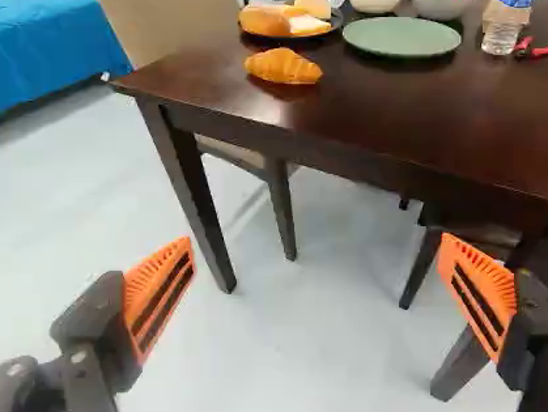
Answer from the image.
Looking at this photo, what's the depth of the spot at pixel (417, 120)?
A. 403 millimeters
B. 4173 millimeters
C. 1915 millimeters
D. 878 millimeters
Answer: A. 403 millimeters
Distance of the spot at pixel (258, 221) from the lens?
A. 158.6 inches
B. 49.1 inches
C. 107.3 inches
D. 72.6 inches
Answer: B. 49.1 inches
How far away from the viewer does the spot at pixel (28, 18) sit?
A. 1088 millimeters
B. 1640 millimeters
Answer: B. 1640 millimeters
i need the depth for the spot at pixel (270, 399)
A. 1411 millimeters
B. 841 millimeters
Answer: B. 841 millimeters
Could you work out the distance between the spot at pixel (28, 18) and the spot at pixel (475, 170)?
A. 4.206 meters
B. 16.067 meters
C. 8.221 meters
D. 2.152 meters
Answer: D. 2.152 meters
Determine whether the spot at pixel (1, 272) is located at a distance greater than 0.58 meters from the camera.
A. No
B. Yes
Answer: B. Yes
